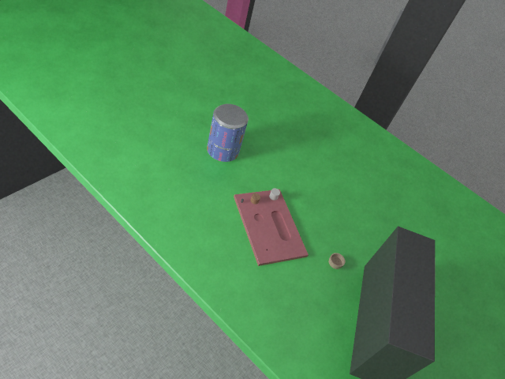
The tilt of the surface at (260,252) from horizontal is 1 degree.
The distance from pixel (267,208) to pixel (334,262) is 17cm.
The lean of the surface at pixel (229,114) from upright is 90 degrees.
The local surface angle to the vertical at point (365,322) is 0 degrees.
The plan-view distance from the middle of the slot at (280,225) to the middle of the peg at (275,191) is 7cm.
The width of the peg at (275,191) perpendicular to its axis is 2cm.
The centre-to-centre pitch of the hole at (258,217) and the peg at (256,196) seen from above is 4cm.
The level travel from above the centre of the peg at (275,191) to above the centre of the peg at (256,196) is 5cm.
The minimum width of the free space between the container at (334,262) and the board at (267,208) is 4cm.
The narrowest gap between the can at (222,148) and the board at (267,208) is 9cm.
